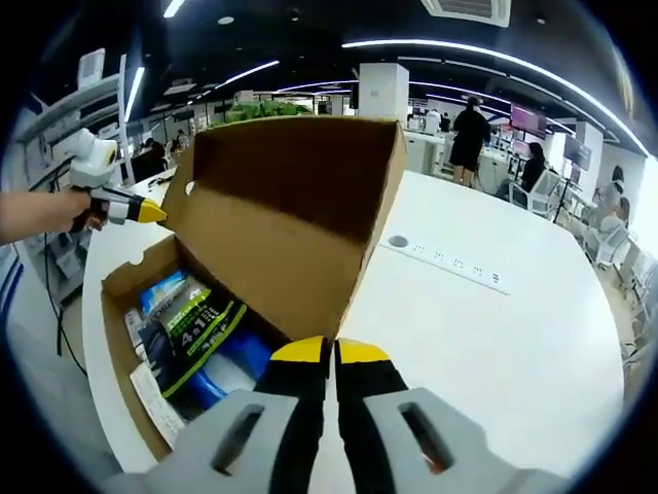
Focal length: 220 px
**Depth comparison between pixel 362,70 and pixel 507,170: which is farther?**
pixel 362,70

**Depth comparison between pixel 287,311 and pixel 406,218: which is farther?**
pixel 406,218

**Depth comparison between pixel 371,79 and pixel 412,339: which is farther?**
pixel 371,79

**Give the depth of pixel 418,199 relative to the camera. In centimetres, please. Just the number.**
61.0

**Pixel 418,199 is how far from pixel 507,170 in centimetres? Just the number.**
250.8

